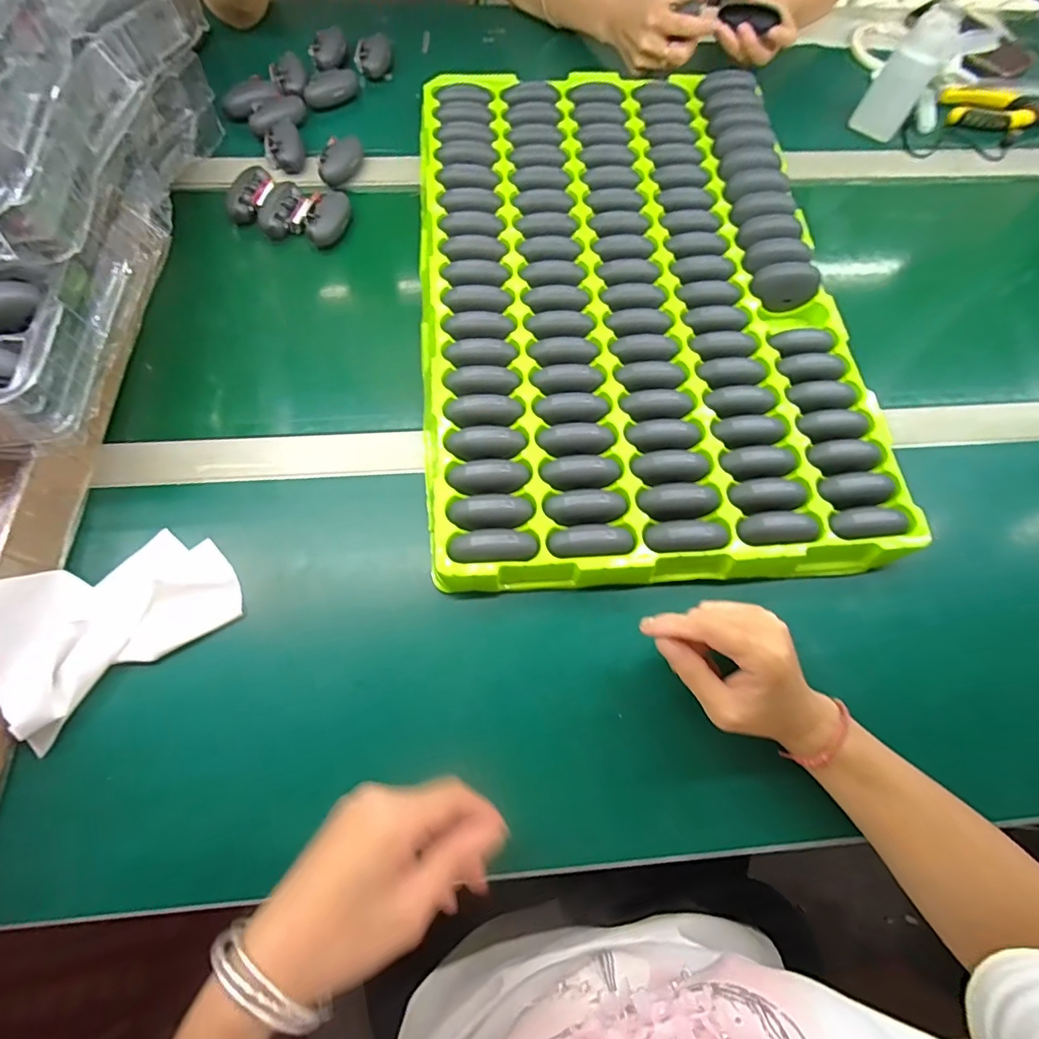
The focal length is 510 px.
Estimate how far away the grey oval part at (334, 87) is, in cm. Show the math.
Opposite edges: (303, 89), (359, 89)
Actual span: about 6.4 cm
Span in pixels = 359 - 303 = 56 px
Distance from the camera = focal length * actual span / span in pixels = 510 * 6.4 / 56 = 58.3 cm
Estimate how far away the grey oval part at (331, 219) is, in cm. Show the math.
Opposite edges: (328, 190), (328, 248)
Actual span: about 6.0 cm
Span in pixels = 248 - 190 = 58 px
Distance from the camera = focal length * actual span / span in pixels = 510 * 6.0 / 58 = 52.8 cm
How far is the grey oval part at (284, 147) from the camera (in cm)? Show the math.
Opposite edges: (285, 119), (285, 174)
Actual span: about 5.9 cm
Span in pixels = 174 - 119 = 55 px
Distance from the camera = focal length * actual span / span in pixels = 510 * 5.9 / 55 = 54.7 cm
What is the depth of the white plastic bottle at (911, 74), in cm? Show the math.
Opposite edges: (952, 6), (881, 142)
Actual span: about 17.4 cm
Span in pixels = sqrt((952 - 881)^2 + (142 - 6)^2) = 153 px
Distance from the camera = focal length * actual span / span in pixels = 510 * 17.4 / 153 = 58.0 cm
